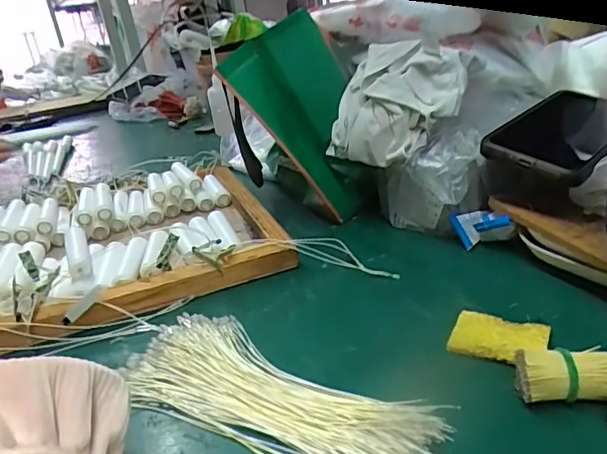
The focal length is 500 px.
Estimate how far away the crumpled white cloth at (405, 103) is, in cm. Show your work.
Opposite edges: (418, 39), (382, 167)
Real size ~ 11.7 cm
Size in pixels = sqrt((418 - 382)**2 + (167 - 39)**2) = 133 px
Distance from the camera = focal length * real size / size in pixels = 500 * 11.7 / 133 = 44.0 cm
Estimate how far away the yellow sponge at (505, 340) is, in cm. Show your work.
Opposite edges: (451, 330), (547, 348)
Real size ~ 6.0 cm
Size in pixels = sqrt((547 - 451)**2 + (348 - 330)**2) = 98 px
Distance from the camera = focal length * real size / size in pixels = 500 * 6.0 / 98 = 30.6 cm
